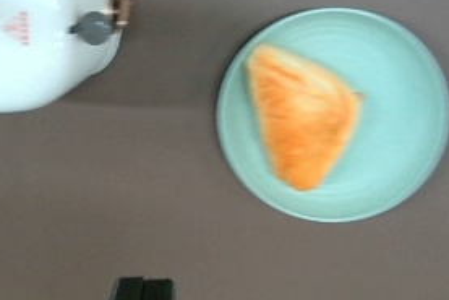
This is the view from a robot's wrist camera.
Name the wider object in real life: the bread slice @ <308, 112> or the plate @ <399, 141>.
plate
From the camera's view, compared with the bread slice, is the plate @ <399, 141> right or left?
right
